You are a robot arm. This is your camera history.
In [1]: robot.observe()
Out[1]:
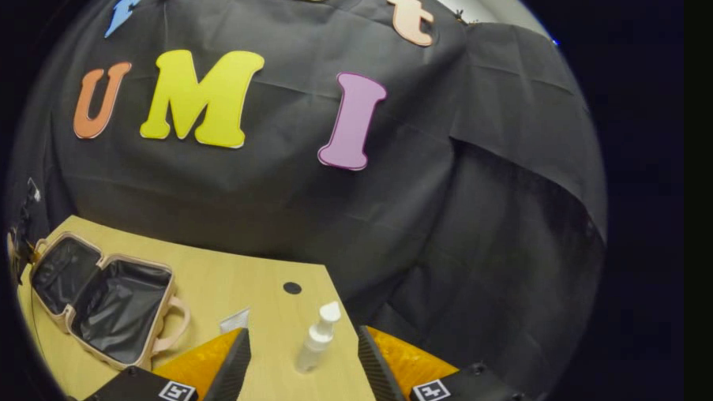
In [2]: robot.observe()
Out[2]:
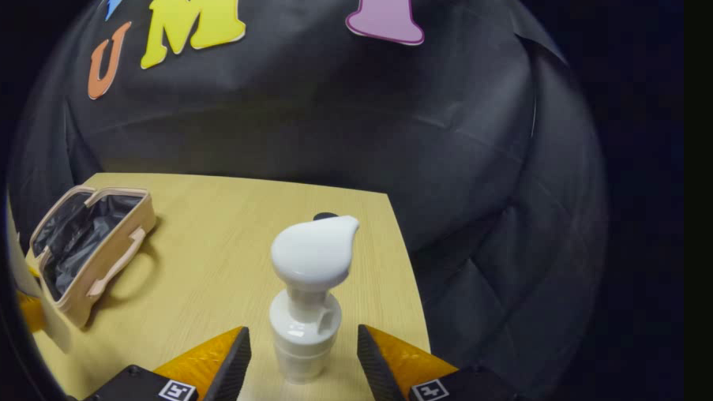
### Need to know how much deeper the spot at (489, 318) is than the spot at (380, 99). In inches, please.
roughly 5.6 inches

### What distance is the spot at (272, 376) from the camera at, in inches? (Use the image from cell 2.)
roughly 8.2 inches

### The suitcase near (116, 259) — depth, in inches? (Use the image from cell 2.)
roughly 10.3 inches

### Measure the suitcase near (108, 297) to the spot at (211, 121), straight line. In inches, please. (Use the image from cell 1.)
roughly 22.4 inches

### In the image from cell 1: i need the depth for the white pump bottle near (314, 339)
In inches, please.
roughly 14.0 inches

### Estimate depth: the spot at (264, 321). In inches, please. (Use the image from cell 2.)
roughly 10.8 inches

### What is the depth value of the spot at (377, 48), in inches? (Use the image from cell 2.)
roughly 18.8 inches

